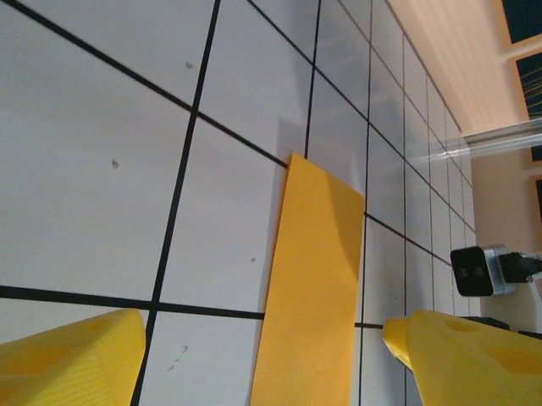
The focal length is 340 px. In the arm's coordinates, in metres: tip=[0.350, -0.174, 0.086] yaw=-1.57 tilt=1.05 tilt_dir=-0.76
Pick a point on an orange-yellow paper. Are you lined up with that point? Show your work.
Orange-yellow paper: pixel (303, 363)
Where the gripper would land, going straight down: (135, 309)
Gap right in the picture ≈ 0.120 m
Gap up in the picture ≈ -0.041 m
Picture right, in the arm's axes = (cos(yaw), sin(yaw)) = (cos(-1.57), sin(-1.57)) = (0.001, -1.000)
Picture up, in the arm's axes = (-sin(yaw), cos(yaw)) = (1.000, 0.001)
Move = gap right × picture right + gap up × picture up = 0.120 × (0.001, -1.000) + (-0.041) × (1.000, 0.001) = (-0.041, -0.120) m
Goal = tip + move = (0.350, -0.174) + (-0.041, -0.120) = (0.309, -0.294) m
Distance to move = √((-0.041)² + (-0.120)²) = 0.127 m
Lined up (within 0.02 m)? 0.127 ≥ 0.02, so no
